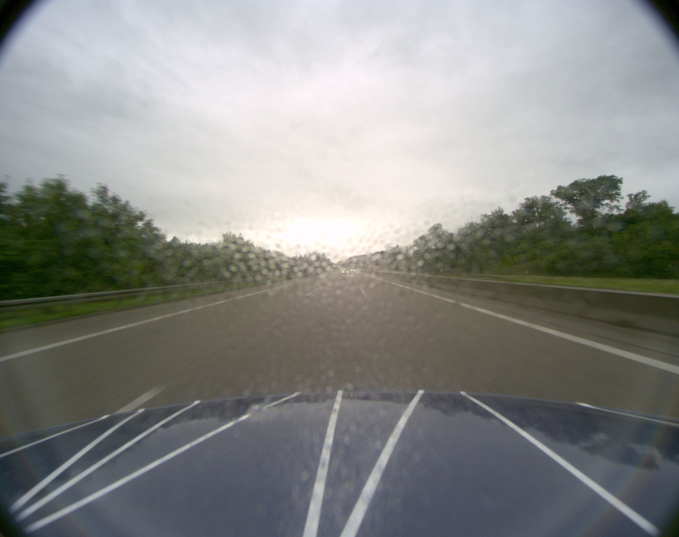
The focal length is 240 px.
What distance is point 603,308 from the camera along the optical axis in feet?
20.8

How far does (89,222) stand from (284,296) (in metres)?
11.6

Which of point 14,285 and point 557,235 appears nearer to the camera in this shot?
point 14,285

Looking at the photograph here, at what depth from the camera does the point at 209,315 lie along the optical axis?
9.24 meters

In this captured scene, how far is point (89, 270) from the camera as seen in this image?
14073 millimetres

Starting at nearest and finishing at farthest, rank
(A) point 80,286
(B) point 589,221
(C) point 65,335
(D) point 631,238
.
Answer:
(C) point 65,335 → (A) point 80,286 → (D) point 631,238 → (B) point 589,221

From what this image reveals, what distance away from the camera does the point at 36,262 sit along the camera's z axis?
11205 mm

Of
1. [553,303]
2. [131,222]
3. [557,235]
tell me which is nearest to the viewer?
[553,303]

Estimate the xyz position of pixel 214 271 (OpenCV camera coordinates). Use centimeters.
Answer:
(-1379, 6, 2604)

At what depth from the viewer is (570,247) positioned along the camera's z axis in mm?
59667

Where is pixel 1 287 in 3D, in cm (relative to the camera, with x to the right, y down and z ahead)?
(-1518, 72, 1069)

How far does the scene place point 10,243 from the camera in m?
11.7

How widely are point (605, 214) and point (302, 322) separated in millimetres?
110384

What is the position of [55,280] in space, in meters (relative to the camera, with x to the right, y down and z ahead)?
(-13.84, 0.45, 11.56)

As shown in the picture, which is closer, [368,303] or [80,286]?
[368,303]

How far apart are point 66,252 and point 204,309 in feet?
31.1

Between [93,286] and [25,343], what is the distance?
10529mm

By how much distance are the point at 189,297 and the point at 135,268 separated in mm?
5973

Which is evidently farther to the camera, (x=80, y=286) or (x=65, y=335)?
(x=80, y=286)

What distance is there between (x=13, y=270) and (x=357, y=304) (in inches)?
624

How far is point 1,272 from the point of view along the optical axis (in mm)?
10585

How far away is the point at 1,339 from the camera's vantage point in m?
6.39

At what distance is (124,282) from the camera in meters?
15.6
